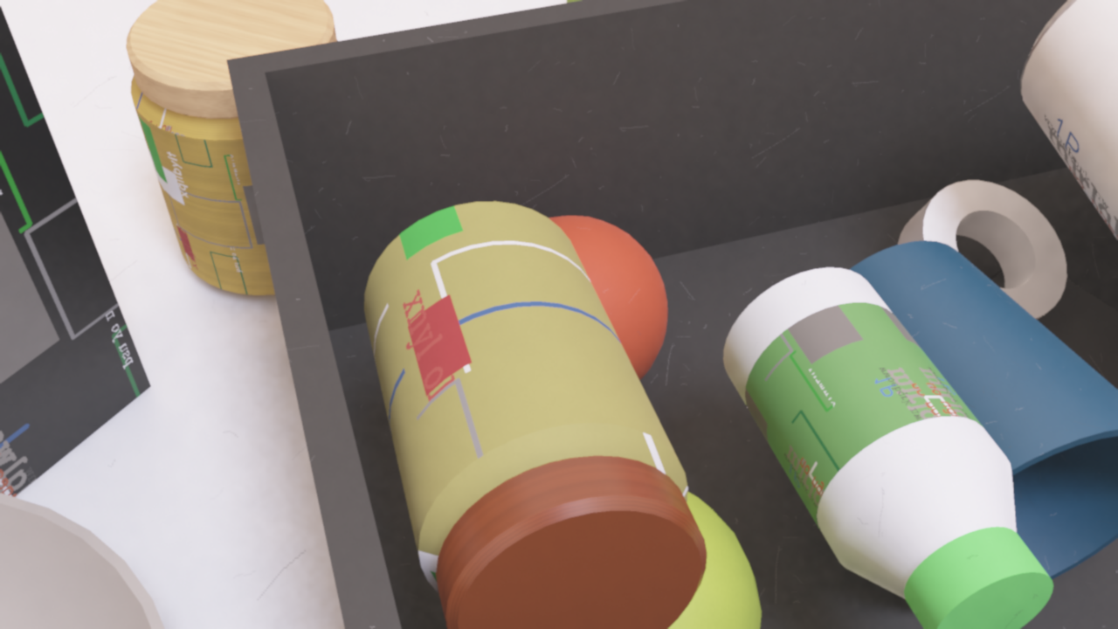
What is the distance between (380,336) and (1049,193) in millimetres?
335

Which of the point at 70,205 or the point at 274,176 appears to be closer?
the point at 274,176

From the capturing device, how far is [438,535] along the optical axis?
234mm

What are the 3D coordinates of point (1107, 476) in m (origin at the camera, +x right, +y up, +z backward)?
(0.168, -0.050, -0.348)

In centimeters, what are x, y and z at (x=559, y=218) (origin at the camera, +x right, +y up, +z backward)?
(0.0, 3.2, -38.4)

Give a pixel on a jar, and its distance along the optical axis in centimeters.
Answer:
[525,432], 22.8 centimeters

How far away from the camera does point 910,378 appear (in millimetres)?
281

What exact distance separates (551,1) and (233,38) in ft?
0.801

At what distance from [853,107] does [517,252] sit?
0.211m

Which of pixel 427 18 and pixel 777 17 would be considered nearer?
pixel 777 17

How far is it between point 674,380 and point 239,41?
19.4cm

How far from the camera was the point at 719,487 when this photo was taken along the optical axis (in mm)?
383

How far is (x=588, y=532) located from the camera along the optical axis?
0.719 feet

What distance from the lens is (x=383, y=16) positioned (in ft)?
1.936

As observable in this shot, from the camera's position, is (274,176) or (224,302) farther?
(224,302)

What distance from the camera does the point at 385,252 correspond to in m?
0.293

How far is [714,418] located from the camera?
404 millimetres

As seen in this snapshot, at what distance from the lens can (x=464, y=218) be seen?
0.941 feet
